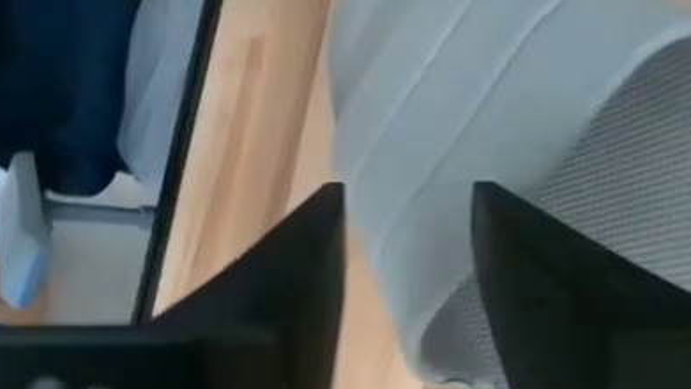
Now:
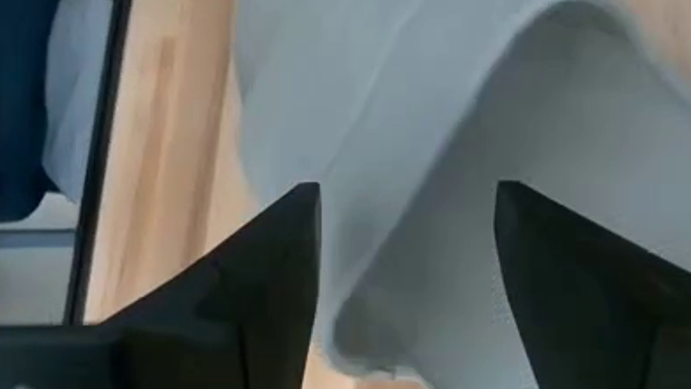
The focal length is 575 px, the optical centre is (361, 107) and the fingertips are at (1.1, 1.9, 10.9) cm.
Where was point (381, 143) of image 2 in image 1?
[485, 163]
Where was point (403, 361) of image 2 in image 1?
[483, 375]
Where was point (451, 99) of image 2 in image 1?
[561, 129]
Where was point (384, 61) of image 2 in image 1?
[492, 82]
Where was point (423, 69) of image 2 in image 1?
[534, 94]
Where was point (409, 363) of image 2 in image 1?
[488, 378]
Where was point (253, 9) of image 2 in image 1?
[355, 20]
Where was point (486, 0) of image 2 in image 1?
[606, 33]
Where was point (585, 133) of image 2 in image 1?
[686, 166]
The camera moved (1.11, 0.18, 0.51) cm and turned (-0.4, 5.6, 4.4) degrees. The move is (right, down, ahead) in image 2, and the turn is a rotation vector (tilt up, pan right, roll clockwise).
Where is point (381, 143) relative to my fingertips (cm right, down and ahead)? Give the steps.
In image 1: (485, 163)
Lens distortion: small
With the camera's turn undone = (485, 163) rotated by (0.4, -5.6, -4.4) degrees = (431, 151)
Parallax in x = 431 - 381 = 50 px
Pixels from centre = 431 - 361 = 70 px
Depth = (focal length × move right - pixels from centre × move ahead) / parallax = (575 × 1.11 - 70 × 0.51) / 50 = (638.25 - 35.7) / 50 = 602.55 / 50 = 12.1 cm
Right of the camera = (x - centre x) × depth / focal length = (381 - 361) × 12.1 / 575 = 0.4 cm
Down from the camera = (y - centre y) × depth / focal length = (143 - 107) × 12.1 / 575 = 0.8 cm
From the fingertips = (right, down, depth) - fingertips = (0.4, 0.8, 12.1) - (1.1, 1.9, 10.9) = (-0.7, -1.1, 1.2) cm
Is that point where the fingertips would close? maybe
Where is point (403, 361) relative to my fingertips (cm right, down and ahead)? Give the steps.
In image 1: (483, 375)
Lens distortion: small
With the camera's turn undone = (483, 375) rotated by (0.4, -5.6, -4.4) degrees = (445, 358)
Parallax in x = 445 - 403 = 42 px
Pixels from centre = 445 - 361 = 84 px
Depth = (focal length × move right - pixels from centre × move ahead) / parallax = (575 × 1.11 - 84 × 0.51) / 42 = (638.25 - 42.84) / 42 = 595.41 / 42 = 14.2 cm
Right of the camera = (x - centre x) × depth / focal length = (403 - 361) × 14.2 / 575 = 1.0 cm
Down from the camera = (y - centre y) × depth / focal length = (361 - 107) × 14.2 / 575 = 6.3 cm
From the fingertips = (right, down, depth) - fingertips = (1.0, 6.3, 14.2) - (1.1, 1.9, 10.9) = (-0.1, 4.4, 3.3) cm
Is that point where the fingertips would close? no
